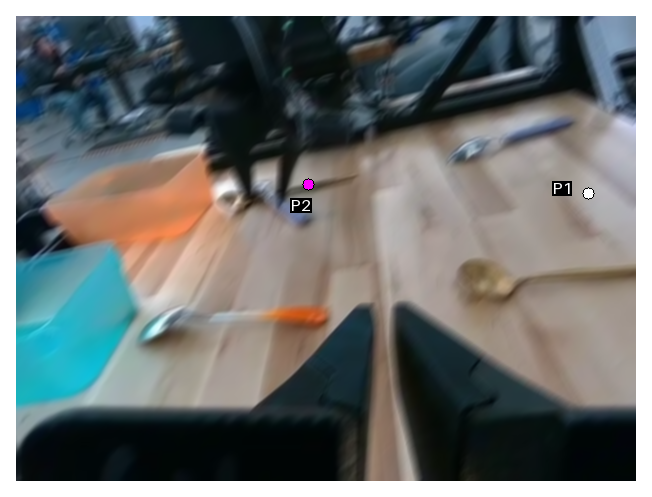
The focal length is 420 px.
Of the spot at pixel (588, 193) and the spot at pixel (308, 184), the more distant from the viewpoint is the spot at pixel (308, 184).
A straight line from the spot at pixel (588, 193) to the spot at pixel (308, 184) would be 12.6 inches long.
